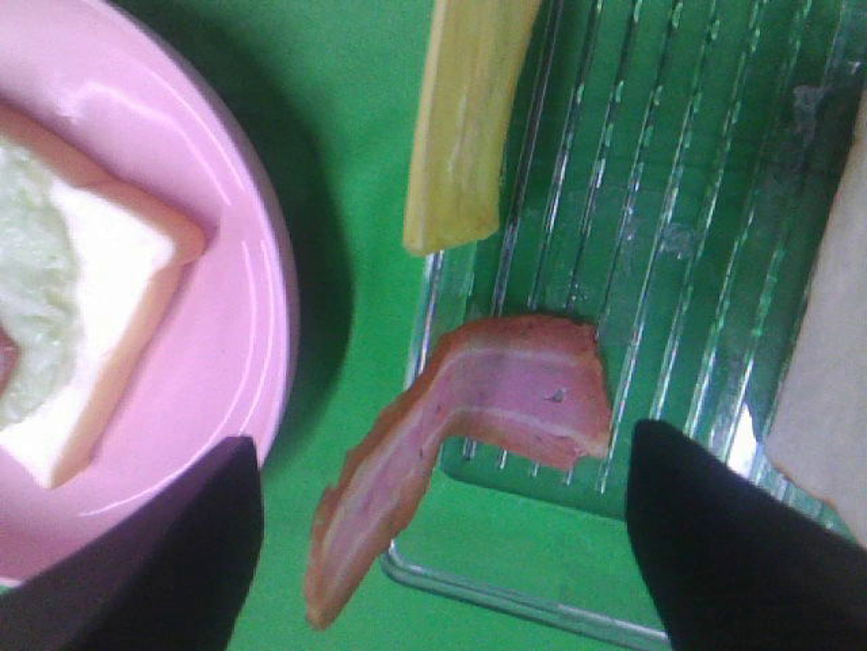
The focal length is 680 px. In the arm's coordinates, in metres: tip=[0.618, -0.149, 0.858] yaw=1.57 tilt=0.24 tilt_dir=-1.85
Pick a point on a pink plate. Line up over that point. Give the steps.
Pink plate: pixel (83, 68)
Where the gripper would land: (502, 300)
Gap right in the picture: about -0.141 m
Gap up in the picture: about 0.070 m
Picture right, in the arm's axes = (cos(yaw), sin(yaw)) = (cos(1.57), sin(1.57)) = (0.001, 1.000)
Picture up, in the arm's axes = (-sin(yaw), cos(yaw)) = (-1.000, 0.001)
Move = gap right * picture right + gap up * picture up = -0.141 * (0.001, 1.000) + 0.070 * (-1.000, 0.001) = (-0.070, -0.141) m
New position = tip + move = (0.618, -0.149) + (-0.070, -0.141) = (0.548, -0.290) m
Length of the move = sqrt((-0.070)^2 + (-0.141)^2) = 0.157 m
Already lined up (within 0.02 m)? 0.157 >= 0.02, so no
